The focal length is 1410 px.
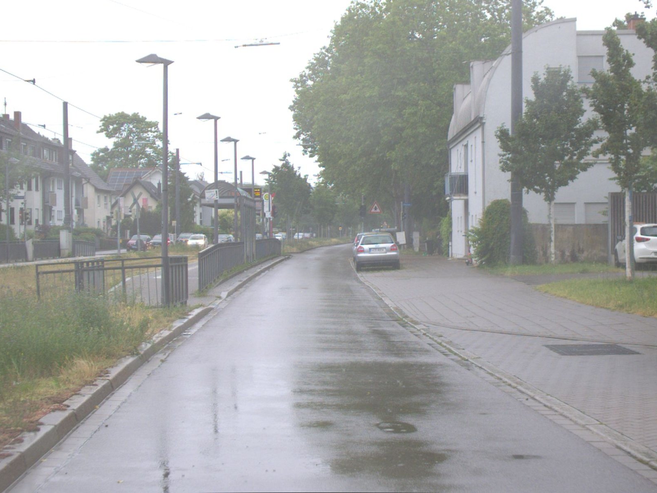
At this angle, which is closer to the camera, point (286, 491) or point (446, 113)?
point (286, 491)

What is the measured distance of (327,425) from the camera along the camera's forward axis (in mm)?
10862

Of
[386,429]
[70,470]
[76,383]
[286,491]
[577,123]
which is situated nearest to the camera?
[286,491]

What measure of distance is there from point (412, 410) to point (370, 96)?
6425 centimetres

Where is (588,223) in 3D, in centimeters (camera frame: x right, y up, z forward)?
(915, 81, 4972)

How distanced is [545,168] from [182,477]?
37.7 m

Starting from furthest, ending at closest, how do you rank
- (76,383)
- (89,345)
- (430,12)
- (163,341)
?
(430,12) → (163,341) → (89,345) → (76,383)

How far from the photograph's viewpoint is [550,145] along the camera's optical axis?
4585 cm

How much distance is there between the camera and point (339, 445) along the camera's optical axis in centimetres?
981

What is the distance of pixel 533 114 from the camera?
1791 inches

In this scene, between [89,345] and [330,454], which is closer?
[330,454]

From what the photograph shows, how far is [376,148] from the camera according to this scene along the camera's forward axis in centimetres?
7579

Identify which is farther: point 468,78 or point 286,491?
point 468,78

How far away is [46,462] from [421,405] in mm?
3855

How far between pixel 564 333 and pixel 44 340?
9228 millimetres

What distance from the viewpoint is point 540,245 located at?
49.6 m

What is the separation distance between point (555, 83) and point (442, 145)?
97.6 ft

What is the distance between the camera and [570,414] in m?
11.7

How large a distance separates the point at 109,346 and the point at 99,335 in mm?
150

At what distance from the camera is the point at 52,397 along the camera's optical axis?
452 inches

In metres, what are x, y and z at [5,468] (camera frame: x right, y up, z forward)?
(-1.91, -1.31, 8.30)

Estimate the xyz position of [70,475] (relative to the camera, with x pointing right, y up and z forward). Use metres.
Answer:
(-1.58, -1.39, 8.61)

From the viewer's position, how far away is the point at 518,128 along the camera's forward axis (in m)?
46.1
